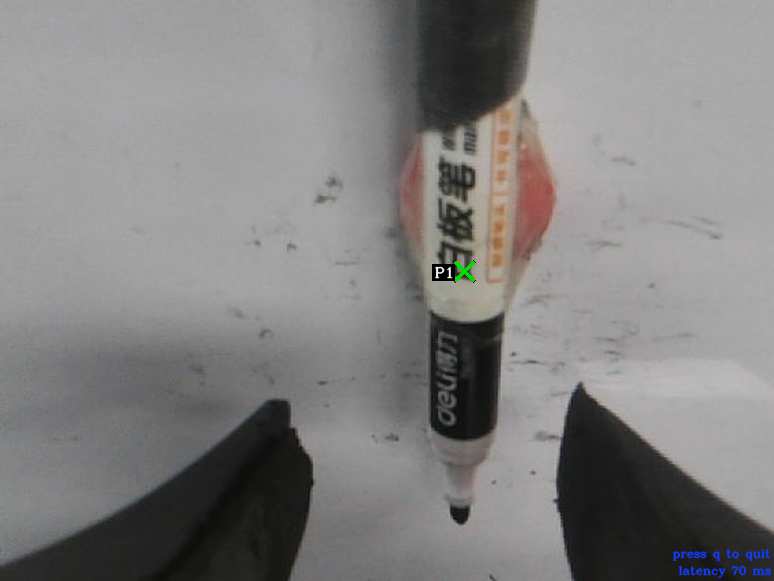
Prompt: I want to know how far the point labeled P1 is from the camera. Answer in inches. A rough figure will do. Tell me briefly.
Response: Around 5 inches.

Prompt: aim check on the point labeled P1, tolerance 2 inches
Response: yes

